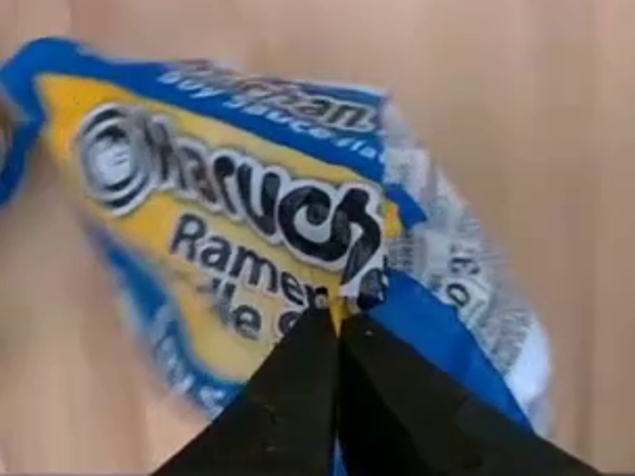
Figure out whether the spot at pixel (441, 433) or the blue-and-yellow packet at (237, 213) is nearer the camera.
Going with the spot at pixel (441, 433).
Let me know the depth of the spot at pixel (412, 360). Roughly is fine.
About 9 cm from the camera.
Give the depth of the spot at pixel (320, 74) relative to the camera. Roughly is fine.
18 cm from the camera.
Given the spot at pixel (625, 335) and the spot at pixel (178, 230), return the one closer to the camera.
It's the spot at pixel (178, 230).
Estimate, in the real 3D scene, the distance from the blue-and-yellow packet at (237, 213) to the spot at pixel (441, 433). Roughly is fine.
roughly 6 cm
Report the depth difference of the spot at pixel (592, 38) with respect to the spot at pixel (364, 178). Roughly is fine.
The spot at pixel (592, 38) is farther by 6 cm.
